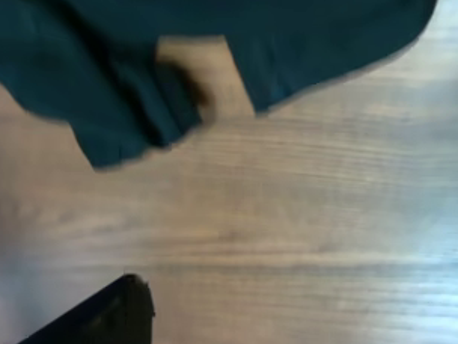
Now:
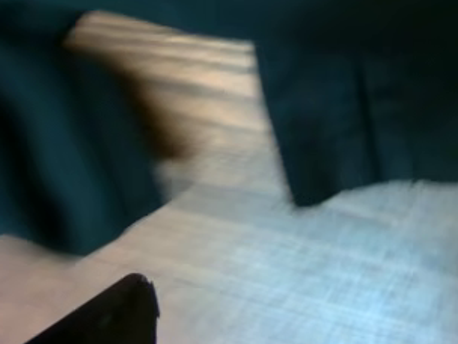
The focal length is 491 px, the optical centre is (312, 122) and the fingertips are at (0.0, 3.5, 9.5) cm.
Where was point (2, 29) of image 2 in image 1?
[126, 59]
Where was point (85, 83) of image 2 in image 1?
[160, 75]
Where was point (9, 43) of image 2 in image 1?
[129, 64]
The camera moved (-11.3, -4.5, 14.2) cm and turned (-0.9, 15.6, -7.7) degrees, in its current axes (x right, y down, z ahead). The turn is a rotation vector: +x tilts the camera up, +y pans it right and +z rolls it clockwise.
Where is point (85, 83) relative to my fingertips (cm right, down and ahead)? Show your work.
Match in image 1: (160, 75)
Lens distortion: small
With the camera's turn undone = (160, 75) rotated by (0.9, -15.6, 7.7) degrees = (5, 28)
Shift in x = 5 − 85 = -80 px
Pixels from centre = 5 − 312 = -307 px
Depth = (focal length × move right − pixels from centre × move ahead) ÷ shift = (491 × (-11.3) − (-307) × 14.2) ÷ (-80) = (-5548.3 − (-4359.4)) ÷ (-80) = -1188.9 ÷ (-80) = 14.9 cm
Right of the camera = (x − centre x) × depth ÷ focal length = (85 − 312) × 14.9 ÷ 491 = -6.9 cm
Down from the camera = (y − centre y) × depth ÷ focal length = (83 − 122) × 14.9 ÷ 491 = -1.2 cm
From the fingertips = (right, down, depth) − fingertips = (-6.9, -1.2, 14.9) − (0.0, 3.5, 9.5) = (-6.9, -4.7, 5.4) cm
Between the fingers? no
